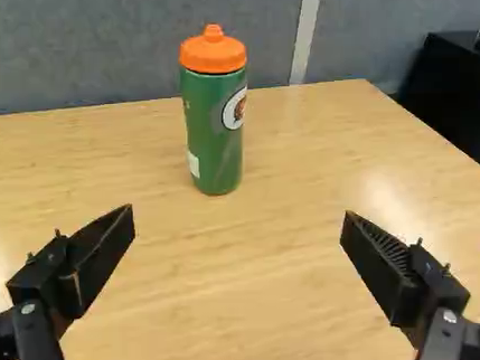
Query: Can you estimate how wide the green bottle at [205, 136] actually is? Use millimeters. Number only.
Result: 67
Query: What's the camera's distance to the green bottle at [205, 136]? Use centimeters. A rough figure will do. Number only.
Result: 31
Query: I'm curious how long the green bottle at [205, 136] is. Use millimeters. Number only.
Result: 212
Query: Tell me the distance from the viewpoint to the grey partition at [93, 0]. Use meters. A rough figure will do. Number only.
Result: 0.46
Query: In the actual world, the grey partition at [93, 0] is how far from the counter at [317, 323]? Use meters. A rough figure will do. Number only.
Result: 0.58
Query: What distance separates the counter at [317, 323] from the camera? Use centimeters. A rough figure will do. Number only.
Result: 26
